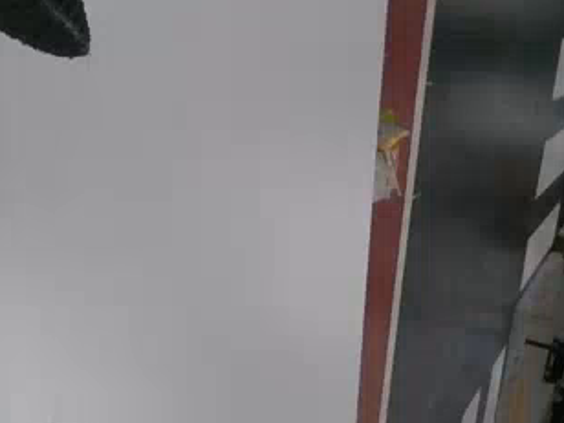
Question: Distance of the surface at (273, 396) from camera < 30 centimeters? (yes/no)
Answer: No.

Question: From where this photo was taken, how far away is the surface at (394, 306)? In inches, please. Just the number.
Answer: 135.8

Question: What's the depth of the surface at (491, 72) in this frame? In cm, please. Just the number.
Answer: 433.3

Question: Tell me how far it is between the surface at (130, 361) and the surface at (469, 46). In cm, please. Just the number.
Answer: 380.0

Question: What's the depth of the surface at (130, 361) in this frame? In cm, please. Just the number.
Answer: 35.8

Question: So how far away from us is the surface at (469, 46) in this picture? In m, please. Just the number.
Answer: 3.864

